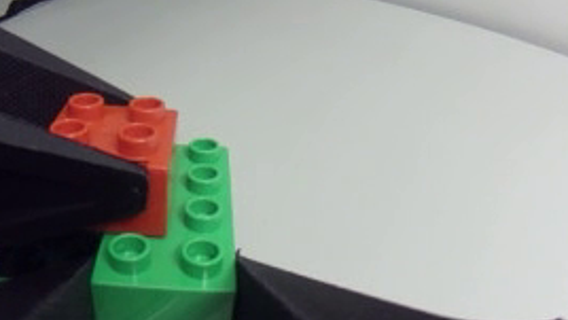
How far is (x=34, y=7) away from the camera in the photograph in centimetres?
85.0

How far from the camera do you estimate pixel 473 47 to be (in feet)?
1.925

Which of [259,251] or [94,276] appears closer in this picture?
[94,276]

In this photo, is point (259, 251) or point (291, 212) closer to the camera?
point (259, 251)

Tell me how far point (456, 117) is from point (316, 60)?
19.2 centimetres

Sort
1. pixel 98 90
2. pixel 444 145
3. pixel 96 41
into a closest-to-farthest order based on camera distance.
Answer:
pixel 98 90, pixel 444 145, pixel 96 41

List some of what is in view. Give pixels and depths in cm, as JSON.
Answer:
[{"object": "green brick", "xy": [172, 253], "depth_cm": 10.3}]

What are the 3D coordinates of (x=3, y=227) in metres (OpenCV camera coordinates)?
(-0.057, 0.015, 0.087)

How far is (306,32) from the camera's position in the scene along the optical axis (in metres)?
0.643

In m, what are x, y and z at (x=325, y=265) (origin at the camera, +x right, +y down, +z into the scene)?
(0.035, 0.085, 0.384)

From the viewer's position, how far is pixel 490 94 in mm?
517

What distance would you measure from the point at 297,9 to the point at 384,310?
672mm

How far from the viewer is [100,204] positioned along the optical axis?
0.092 meters

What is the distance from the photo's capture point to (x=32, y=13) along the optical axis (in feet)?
2.723

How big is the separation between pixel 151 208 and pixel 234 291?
0.025 meters

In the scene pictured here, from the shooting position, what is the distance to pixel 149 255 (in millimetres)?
98

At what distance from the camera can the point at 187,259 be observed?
98mm

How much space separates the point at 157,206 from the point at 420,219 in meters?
0.343
